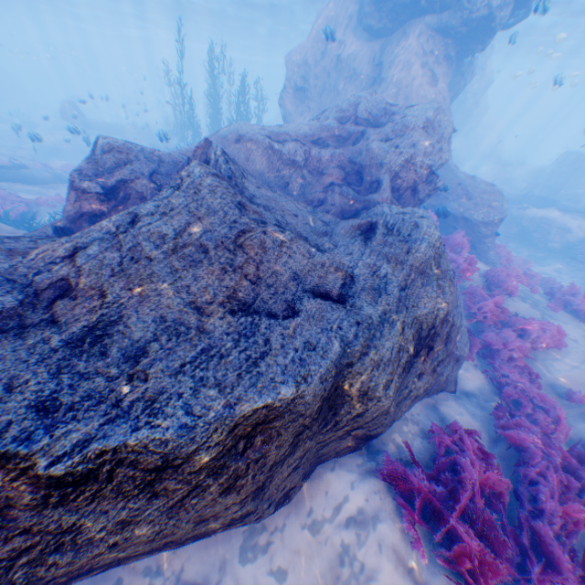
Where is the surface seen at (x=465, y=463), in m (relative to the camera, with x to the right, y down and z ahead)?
(2.50, 2.47, 4.22)

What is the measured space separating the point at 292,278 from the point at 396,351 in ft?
5.25

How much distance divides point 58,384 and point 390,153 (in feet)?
29.2

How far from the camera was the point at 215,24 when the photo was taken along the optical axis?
120 feet

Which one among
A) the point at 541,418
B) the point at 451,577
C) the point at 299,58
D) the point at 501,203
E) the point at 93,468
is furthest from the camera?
the point at 299,58

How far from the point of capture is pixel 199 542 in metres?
3.79

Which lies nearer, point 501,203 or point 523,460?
point 523,460

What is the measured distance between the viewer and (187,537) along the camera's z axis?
2.92 meters

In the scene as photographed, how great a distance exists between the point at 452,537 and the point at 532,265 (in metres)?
19.0

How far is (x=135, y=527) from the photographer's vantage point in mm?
2379

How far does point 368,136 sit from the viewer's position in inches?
356

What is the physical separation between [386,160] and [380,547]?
842cm

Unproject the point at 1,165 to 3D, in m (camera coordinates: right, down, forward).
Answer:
(-15.50, -6.74, 15.57)

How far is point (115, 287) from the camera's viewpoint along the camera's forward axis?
120 inches

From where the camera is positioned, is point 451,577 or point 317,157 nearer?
point 451,577

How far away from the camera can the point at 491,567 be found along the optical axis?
3441 millimetres

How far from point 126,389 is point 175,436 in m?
0.57

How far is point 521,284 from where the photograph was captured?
11203 mm

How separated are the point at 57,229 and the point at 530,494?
29.2 ft

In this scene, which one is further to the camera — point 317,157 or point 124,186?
point 317,157

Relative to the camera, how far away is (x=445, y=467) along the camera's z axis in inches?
168

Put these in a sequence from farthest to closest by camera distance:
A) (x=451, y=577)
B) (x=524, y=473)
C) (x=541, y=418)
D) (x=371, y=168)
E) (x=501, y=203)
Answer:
1. (x=501, y=203)
2. (x=371, y=168)
3. (x=541, y=418)
4. (x=524, y=473)
5. (x=451, y=577)

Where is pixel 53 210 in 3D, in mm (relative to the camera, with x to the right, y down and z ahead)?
(-10936, -3743, 13383)
